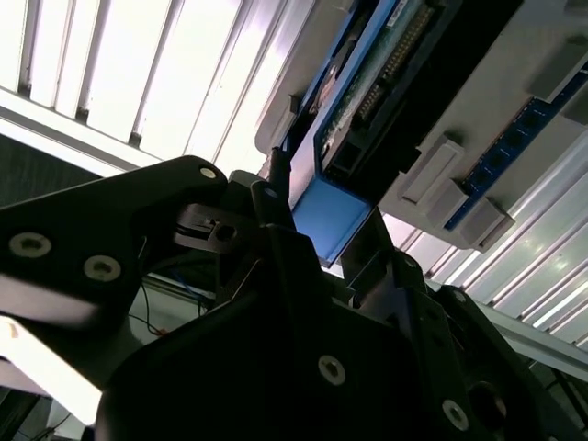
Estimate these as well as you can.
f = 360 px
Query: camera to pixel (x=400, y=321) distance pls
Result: Roughly 92 millimetres from the viewpoint.
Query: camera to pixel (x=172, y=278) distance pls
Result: Roughly 1118 millimetres from the viewpoint.
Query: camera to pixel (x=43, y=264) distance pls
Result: Roughly 62 millimetres from the viewpoint.
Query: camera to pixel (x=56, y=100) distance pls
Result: Roughly 254 millimetres from the viewpoint.
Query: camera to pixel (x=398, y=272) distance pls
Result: Roughly 111 millimetres from the viewpoint.
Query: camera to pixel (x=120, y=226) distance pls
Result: Roughly 76 millimetres from the viewpoint.
